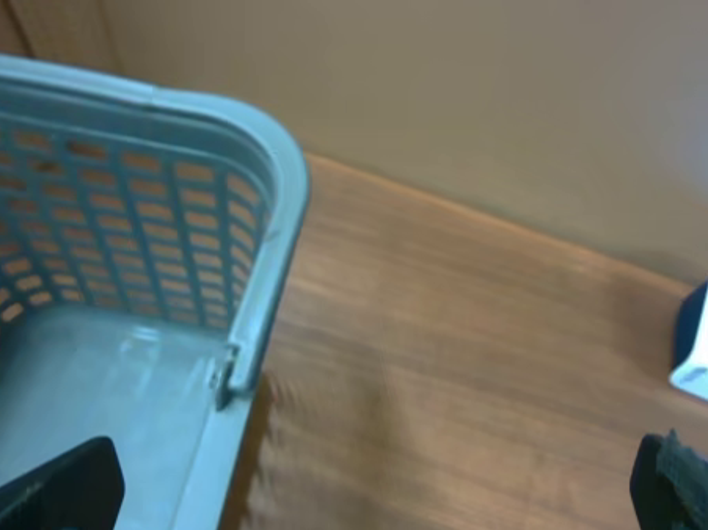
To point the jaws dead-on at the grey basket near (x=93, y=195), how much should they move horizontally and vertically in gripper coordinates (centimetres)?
20.5 to the left and 3.0 down
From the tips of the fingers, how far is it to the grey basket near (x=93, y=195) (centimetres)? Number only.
35.0
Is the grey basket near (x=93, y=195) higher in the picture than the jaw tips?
yes
